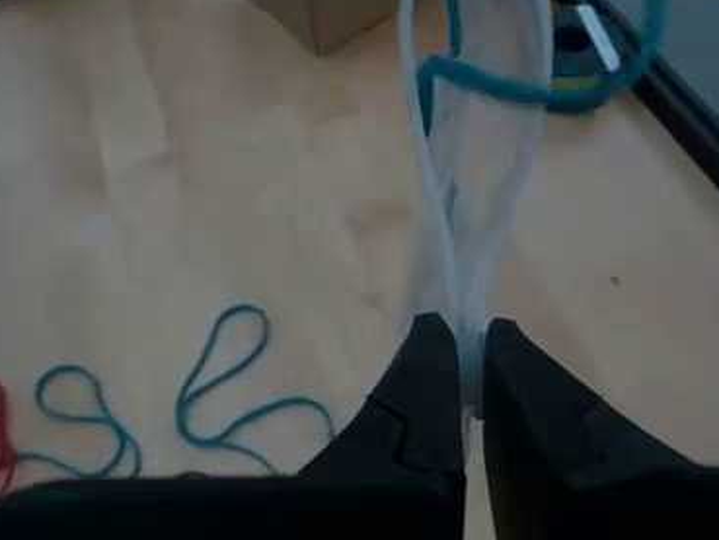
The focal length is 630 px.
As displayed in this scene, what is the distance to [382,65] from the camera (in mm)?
443

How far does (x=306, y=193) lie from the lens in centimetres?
39.4

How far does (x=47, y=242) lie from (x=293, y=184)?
0.154 m

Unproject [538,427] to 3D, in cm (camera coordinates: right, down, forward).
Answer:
(1.9, 1.6, 6.6)

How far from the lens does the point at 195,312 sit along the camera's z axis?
361 mm

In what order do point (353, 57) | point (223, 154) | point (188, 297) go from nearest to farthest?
point (188, 297) < point (223, 154) < point (353, 57)

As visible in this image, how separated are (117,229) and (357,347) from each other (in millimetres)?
171

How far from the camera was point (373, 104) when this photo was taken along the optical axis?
0.426 m

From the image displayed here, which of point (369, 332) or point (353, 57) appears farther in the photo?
point (353, 57)

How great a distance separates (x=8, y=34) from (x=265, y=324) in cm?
34.6

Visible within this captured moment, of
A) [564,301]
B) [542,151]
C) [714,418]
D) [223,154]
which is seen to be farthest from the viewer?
[223,154]

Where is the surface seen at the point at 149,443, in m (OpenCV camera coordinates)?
(-0.105, 0.086, 0.327)

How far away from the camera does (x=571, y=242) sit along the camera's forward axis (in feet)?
1.171

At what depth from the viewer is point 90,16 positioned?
505 mm

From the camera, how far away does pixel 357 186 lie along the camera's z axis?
39.3 centimetres

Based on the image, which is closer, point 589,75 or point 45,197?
point 589,75

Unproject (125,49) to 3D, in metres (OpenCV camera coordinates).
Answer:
(-0.176, -0.167, 0.480)

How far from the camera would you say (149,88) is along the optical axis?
0.456 meters

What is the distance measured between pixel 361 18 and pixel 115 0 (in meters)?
0.210

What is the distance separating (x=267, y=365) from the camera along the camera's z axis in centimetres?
34.0

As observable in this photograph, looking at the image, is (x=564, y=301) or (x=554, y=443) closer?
(x=554, y=443)

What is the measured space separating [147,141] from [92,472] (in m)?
0.216

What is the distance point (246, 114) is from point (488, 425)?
385mm
